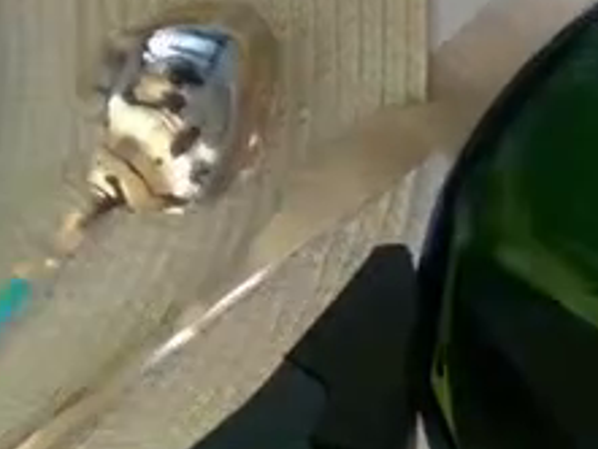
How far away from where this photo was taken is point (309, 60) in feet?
0.622

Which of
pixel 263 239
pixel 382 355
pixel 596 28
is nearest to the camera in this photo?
pixel 382 355

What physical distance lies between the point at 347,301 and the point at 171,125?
0.358 feet

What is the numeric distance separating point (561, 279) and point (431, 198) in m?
0.033

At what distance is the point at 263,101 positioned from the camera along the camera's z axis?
19.3cm

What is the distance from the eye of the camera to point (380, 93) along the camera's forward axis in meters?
0.189

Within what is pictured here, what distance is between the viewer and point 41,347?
0.220m

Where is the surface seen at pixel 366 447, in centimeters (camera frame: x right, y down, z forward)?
(0.5, 1.5, 6.1)

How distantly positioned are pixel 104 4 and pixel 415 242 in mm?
87

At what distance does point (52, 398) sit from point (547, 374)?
17.5 cm

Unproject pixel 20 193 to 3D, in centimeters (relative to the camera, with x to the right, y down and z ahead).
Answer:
(-6.4, -0.8, 20.9)

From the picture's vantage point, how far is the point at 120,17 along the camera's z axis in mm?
194

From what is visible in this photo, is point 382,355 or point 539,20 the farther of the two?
point 539,20

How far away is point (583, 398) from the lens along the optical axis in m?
0.066

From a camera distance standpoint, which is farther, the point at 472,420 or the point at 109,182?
the point at 109,182

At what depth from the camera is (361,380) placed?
0.070 meters

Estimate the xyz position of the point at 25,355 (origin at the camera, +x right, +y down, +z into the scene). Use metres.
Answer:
(-0.065, 0.031, 0.221)

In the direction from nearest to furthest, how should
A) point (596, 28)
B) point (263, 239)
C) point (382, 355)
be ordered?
point (382, 355) < point (596, 28) < point (263, 239)

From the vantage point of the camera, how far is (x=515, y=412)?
7.3cm

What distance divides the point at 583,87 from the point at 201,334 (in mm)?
103

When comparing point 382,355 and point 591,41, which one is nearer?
point 382,355

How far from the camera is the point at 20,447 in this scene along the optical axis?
22.9cm

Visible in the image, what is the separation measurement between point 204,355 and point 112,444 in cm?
3.4
